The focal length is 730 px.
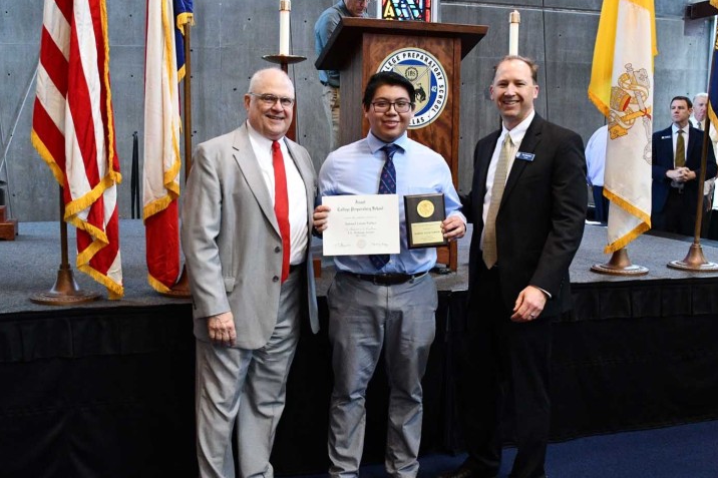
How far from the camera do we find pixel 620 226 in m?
3.80

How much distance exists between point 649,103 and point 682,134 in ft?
6.59

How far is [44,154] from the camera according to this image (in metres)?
2.90

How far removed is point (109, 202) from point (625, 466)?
2435mm

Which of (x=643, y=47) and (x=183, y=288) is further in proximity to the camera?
(x=643, y=47)

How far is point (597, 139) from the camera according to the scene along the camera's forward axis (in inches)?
252

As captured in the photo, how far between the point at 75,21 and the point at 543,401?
7.47 feet

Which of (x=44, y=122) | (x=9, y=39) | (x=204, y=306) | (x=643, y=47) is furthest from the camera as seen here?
(x=9, y=39)

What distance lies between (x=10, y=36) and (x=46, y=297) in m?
5.22

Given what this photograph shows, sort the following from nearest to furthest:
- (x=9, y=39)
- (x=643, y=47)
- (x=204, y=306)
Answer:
(x=204, y=306) → (x=643, y=47) → (x=9, y=39)

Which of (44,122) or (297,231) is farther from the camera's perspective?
(44,122)

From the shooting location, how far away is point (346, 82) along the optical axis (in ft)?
12.7

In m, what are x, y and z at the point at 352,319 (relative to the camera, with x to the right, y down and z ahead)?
(-0.02, 0.28, 2.49)

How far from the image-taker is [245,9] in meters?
7.54

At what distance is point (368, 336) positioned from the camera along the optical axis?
8.22 ft

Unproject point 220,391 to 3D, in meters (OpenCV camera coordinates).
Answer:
(-0.47, 0.52, 2.44)

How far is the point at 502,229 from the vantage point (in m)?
2.49

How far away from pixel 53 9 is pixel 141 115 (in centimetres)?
480

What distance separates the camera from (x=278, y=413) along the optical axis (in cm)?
261

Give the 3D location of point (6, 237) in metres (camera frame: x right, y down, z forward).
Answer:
(-2.51, -0.01, 5.13)

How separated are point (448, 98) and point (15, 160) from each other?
544 cm

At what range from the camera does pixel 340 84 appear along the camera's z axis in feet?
13.7

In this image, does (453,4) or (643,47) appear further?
(453,4)
